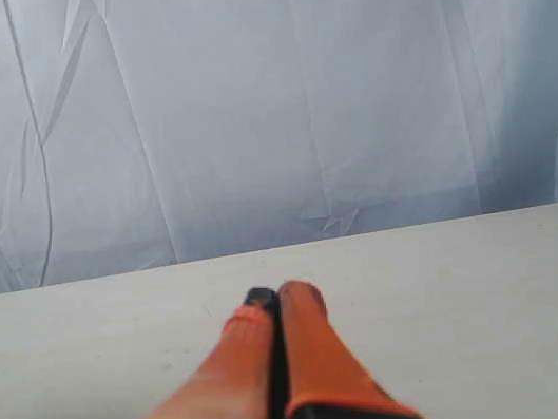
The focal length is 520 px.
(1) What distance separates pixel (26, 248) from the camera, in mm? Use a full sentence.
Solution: The camera is separated from pixel (26, 248) by 719 millimetres.
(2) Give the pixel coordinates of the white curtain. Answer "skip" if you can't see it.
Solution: (264, 101)
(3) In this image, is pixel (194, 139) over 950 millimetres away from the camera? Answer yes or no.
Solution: No.
